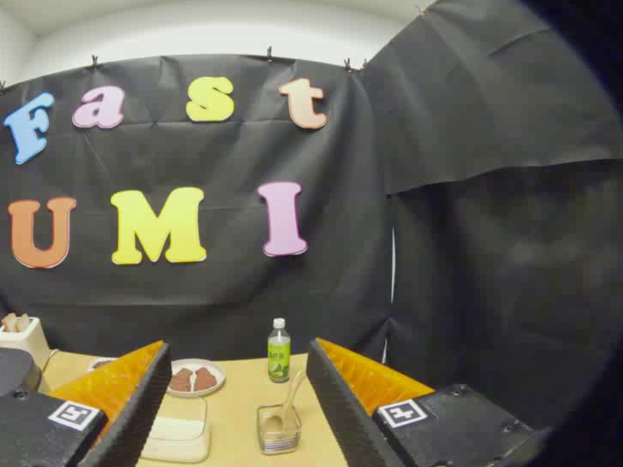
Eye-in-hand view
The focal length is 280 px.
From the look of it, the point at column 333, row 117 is 1148 mm from the camera.
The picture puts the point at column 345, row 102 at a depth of 1174 mm.
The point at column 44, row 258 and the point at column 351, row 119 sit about 1462 mm from each other.
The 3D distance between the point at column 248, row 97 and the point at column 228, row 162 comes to 375 mm.
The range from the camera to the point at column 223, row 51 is 1064 mm.
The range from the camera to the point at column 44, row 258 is 635 mm.
